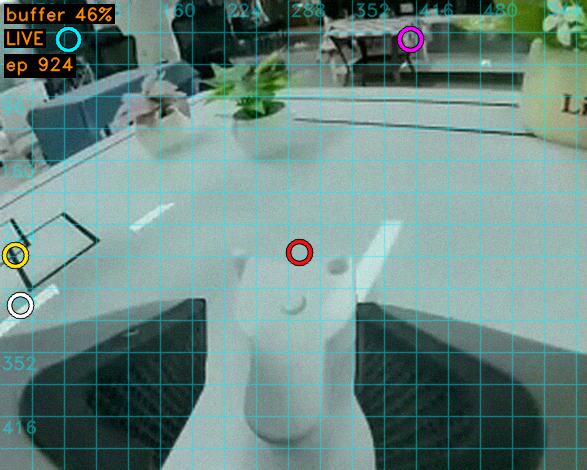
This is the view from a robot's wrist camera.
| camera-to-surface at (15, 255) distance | 24 cm. |
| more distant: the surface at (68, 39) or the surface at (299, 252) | The surface at (68, 39). |
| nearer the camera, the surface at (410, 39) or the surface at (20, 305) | The surface at (20, 305). |
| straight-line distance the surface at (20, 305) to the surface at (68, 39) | 527 cm. |
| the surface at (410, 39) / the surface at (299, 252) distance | 238 cm. |
